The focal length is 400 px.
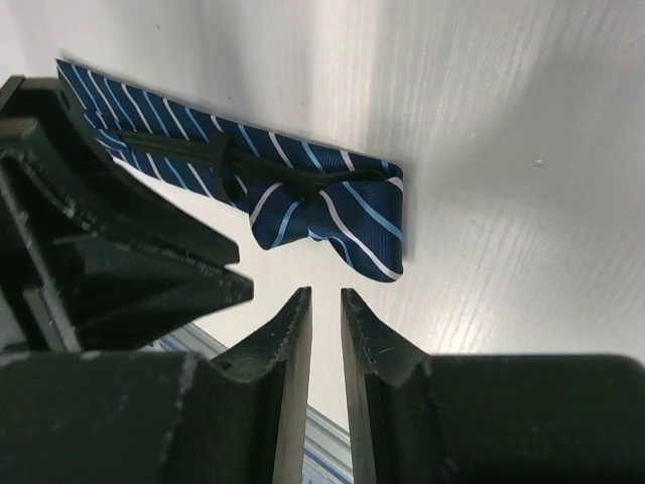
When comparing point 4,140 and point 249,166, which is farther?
point 249,166

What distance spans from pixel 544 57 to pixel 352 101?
0.282ft

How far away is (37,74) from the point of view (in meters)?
0.388

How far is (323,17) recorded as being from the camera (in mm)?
185

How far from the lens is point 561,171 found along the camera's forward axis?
0.154m

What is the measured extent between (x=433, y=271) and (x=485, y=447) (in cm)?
18.6

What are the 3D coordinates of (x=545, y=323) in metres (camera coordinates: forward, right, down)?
(0.187, 0.104, 0.037)

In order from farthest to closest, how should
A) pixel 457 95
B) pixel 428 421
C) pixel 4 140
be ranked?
pixel 457 95, pixel 4 140, pixel 428 421

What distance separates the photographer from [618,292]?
0.162 metres

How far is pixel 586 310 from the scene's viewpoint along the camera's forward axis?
0.173 m

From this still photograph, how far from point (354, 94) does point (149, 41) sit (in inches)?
6.56

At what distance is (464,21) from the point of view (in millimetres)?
151

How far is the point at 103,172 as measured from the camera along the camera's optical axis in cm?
18.2

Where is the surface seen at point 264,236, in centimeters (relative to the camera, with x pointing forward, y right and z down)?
(21.8, -3.5, -0.5)

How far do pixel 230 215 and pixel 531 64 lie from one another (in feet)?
0.713

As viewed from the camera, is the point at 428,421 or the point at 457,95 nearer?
the point at 428,421

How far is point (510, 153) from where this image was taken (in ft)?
0.534

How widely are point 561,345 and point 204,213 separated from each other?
260 mm

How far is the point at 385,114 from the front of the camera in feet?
0.618

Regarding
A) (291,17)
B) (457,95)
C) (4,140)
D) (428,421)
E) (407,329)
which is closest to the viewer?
(428,421)

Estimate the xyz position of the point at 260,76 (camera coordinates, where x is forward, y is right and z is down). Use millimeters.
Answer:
(223, -38, -96)

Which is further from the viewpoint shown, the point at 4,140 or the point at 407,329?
the point at 407,329

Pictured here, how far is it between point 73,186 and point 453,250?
168 millimetres
